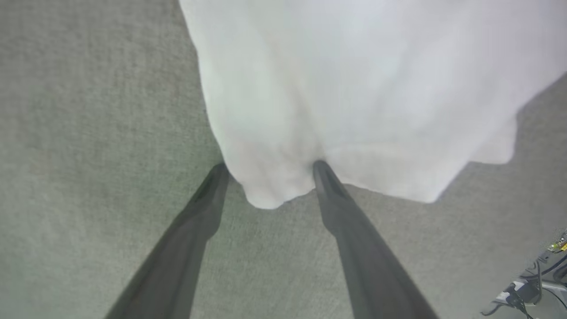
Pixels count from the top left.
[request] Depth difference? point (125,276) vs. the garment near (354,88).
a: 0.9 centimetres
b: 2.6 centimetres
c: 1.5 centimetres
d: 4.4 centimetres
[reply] d: 4.4 centimetres
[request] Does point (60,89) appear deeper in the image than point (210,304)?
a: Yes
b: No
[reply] b: No
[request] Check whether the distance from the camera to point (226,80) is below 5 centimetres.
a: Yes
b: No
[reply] b: No
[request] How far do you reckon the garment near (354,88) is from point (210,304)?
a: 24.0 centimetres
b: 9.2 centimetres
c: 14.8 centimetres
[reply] c: 14.8 centimetres
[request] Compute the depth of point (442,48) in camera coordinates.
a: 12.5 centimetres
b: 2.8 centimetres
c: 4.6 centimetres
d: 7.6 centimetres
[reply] d: 7.6 centimetres
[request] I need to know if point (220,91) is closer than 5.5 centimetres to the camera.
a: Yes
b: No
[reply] b: No
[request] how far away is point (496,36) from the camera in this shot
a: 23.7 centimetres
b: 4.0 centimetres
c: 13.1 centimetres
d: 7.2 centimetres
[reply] d: 7.2 centimetres
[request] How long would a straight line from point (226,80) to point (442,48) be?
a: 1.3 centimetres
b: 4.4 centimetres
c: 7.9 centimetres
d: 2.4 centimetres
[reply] c: 7.9 centimetres
